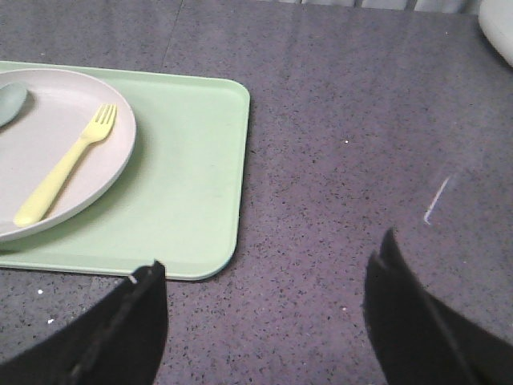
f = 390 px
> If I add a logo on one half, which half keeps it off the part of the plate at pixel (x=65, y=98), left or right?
right
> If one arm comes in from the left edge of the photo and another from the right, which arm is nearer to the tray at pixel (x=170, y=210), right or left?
left
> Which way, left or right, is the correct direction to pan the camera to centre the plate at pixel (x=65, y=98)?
left
